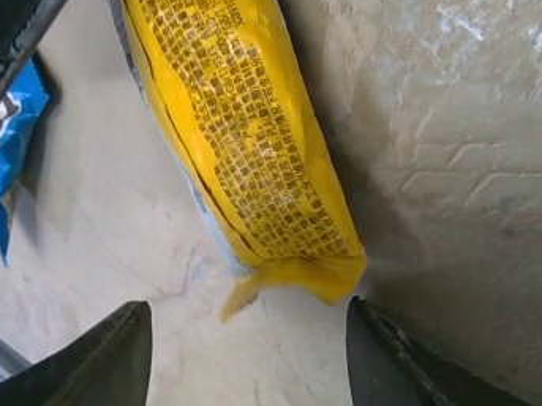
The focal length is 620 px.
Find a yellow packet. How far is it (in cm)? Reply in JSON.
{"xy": [210, 41], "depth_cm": 12.5}
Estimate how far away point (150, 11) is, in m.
0.13
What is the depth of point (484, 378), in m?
0.13
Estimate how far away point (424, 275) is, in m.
0.13
